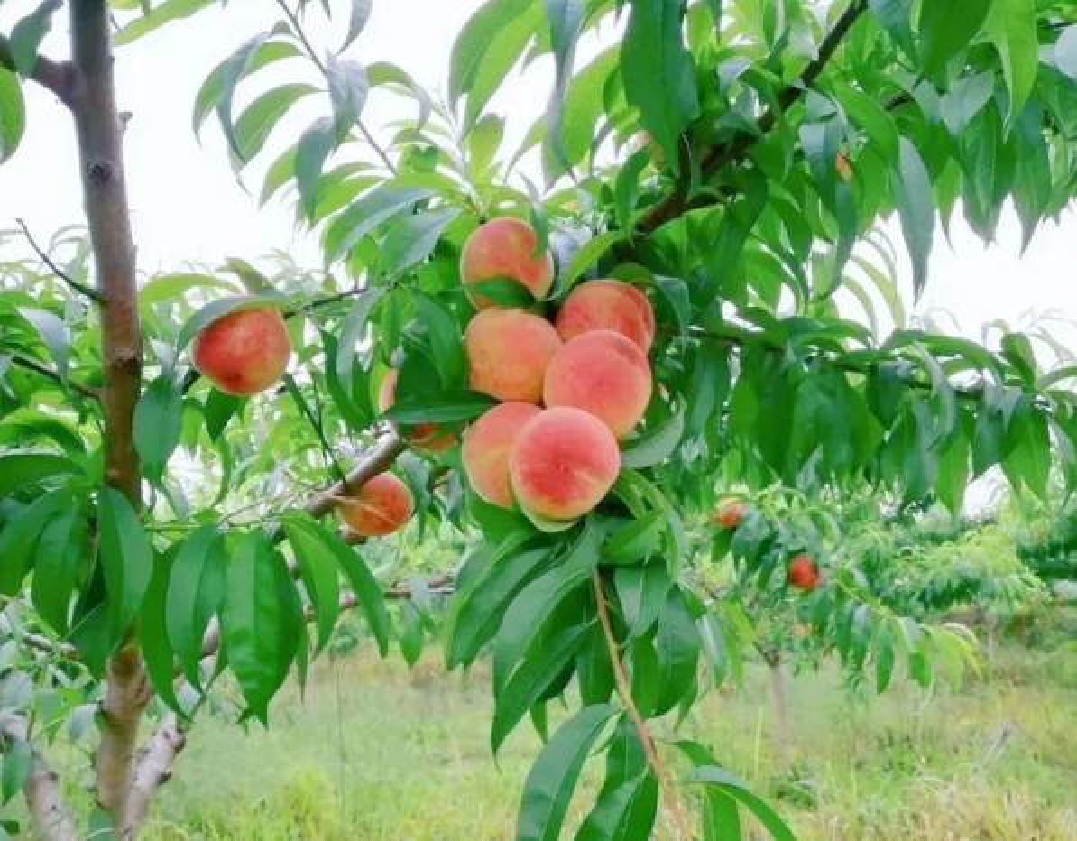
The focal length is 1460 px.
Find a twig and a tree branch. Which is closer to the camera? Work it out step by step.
Twig: pixel (55, 376), depth: about 108.1 cm
Tree branch: pixel (56, 268), depth: about 95.4 cm
Comparison: 95.4 < 108.1
Closer to the camera: tree branch
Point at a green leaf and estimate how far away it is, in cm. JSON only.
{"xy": [260, 621], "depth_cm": 100.4}
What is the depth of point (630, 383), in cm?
96.5
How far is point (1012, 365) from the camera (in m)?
1.226
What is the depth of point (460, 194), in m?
1.041
